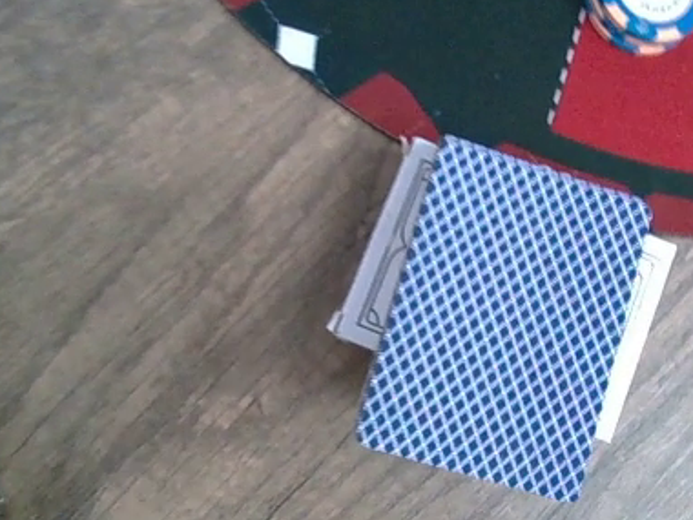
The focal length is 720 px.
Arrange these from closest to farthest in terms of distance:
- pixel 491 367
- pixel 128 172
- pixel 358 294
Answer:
pixel 491 367, pixel 358 294, pixel 128 172

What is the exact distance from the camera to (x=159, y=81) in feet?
0.78

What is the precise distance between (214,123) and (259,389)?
8.6cm

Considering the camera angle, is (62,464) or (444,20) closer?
(62,464)

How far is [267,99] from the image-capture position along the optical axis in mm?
236

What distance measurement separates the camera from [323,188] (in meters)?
0.23

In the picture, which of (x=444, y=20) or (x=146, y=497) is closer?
(x=146, y=497)

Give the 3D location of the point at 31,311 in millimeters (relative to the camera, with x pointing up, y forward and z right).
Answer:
(-16, 225, -95)

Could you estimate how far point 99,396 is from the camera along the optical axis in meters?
0.22

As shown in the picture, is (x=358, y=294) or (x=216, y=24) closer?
(x=358, y=294)

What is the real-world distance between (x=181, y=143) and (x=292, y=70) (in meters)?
0.04

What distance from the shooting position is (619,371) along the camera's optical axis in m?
0.21

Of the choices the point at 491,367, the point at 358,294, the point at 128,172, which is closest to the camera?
the point at 491,367

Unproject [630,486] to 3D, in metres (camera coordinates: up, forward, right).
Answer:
(-0.074, 0.222, 0.093)

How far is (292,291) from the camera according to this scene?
22.8 cm

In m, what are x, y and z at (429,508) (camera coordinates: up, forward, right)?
(-0.078, 0.219, 0.026)

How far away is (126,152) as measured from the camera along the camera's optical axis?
0.23 metres

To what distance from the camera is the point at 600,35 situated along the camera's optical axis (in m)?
0.24

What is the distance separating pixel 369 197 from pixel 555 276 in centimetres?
6.9

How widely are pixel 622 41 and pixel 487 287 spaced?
0.11 metres

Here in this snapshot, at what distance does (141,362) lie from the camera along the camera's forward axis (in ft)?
0.73

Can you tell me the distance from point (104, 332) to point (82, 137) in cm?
6.1

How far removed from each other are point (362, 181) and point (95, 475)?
0.399ft
